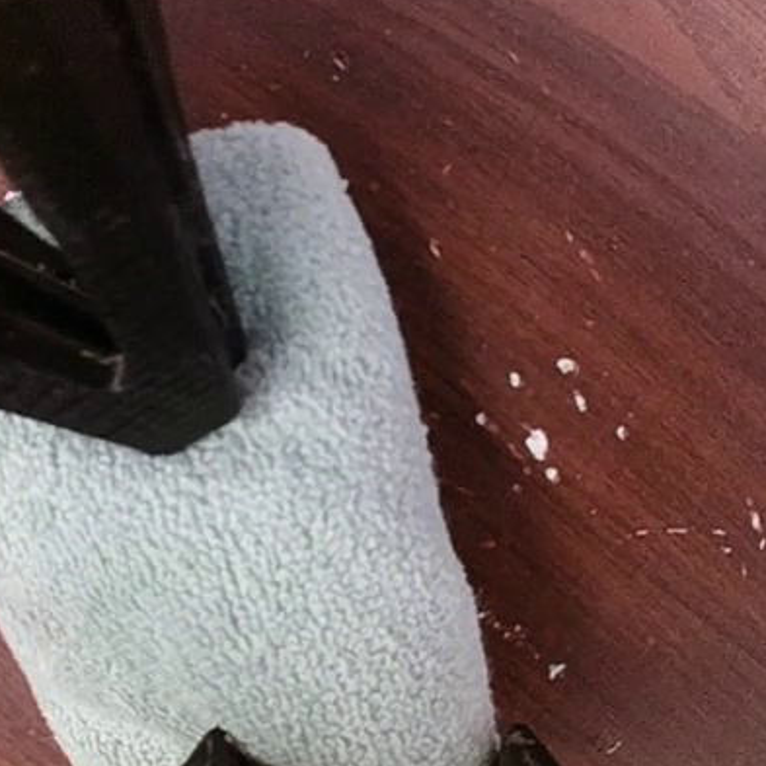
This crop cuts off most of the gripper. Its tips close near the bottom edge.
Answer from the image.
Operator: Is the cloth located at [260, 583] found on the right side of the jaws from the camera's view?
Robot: No
